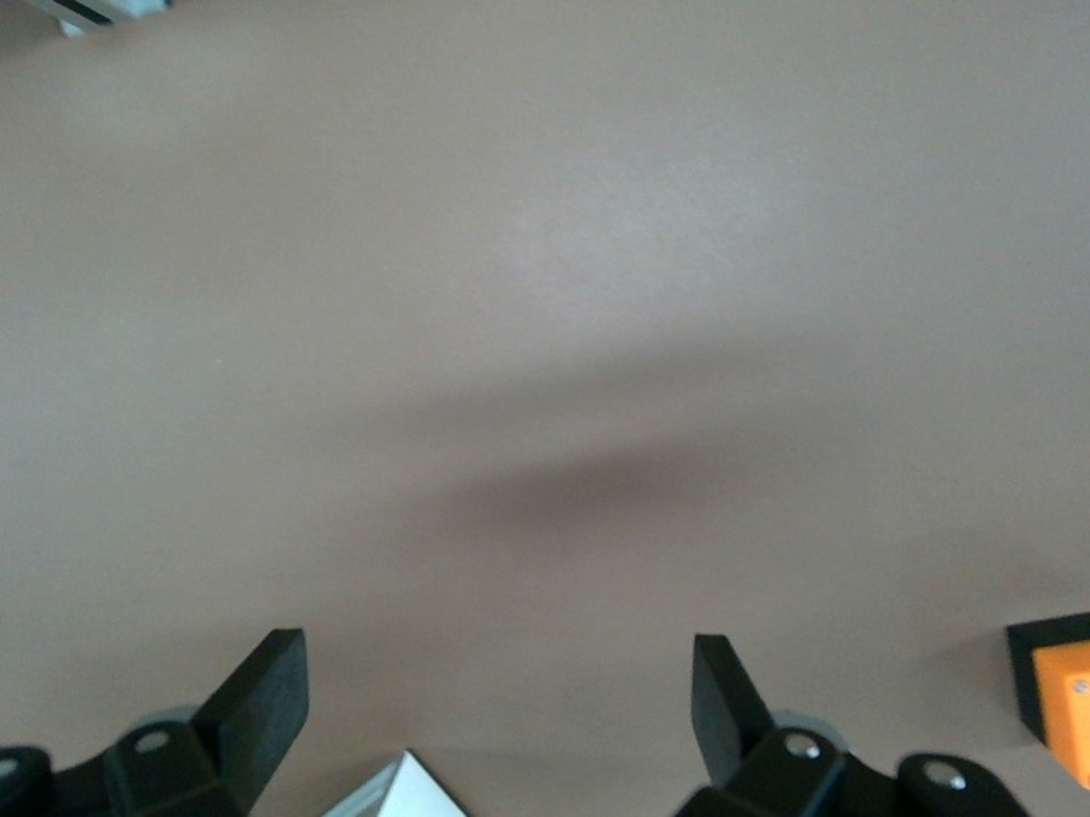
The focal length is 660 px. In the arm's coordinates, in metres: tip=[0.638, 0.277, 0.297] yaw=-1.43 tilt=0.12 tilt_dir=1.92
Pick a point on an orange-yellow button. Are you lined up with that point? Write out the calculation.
Orange-yellow button: at (1061, 664)
Going straight down, the gripper lands at: (578, 436)
Error right in the image ≈ 0.301 m
Error up in the image ≈ -0.133 m
Image right, in the arm's axes = (cos(yaw), sin(yaw)) = (cos(-1.43), sin(-1.43)) = (0.140, -0.990)
Image up, in the arm's axes = (-sin(yaw), cos(yaw)) = (0.990, 0.140)
Move = error right * image right + error up * image up = 0.301 * (0.140, -0.990) + (-0.133) * (0.990, 0.140) = (-0.090, -0.317) m
Target = tip + move = (0.638, 0.277) + (-0.090, -0.317) = (0.548, -0.040) m
Distance to move = sqrt((-0.090)^2 + (-0.317)^2) = 0.330 m
Lined up (within 0.02 m)? 0.330 >= 0.02, so no
